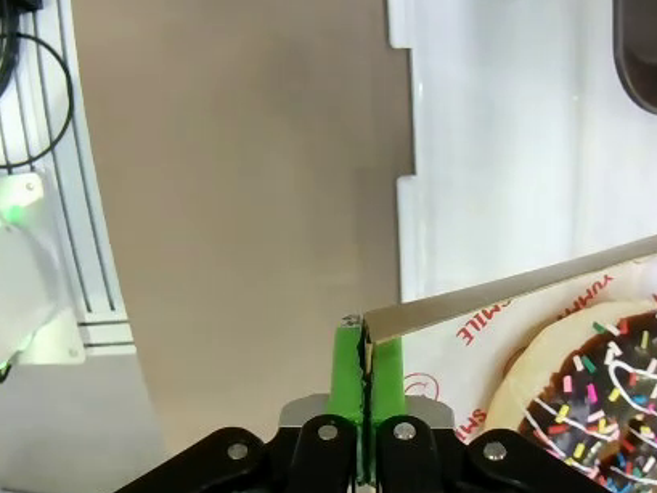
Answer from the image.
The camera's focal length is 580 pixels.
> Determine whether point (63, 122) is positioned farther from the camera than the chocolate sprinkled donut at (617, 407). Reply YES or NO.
YES.
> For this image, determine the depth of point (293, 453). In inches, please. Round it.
Close to 4 inches.
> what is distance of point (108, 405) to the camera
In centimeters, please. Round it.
Estimated at 165 centimeters.
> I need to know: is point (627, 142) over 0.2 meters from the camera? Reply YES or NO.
YES.
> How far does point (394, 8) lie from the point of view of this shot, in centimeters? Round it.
About 39 centimeters.
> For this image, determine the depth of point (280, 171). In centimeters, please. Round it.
About 46 centimeters from the camera.
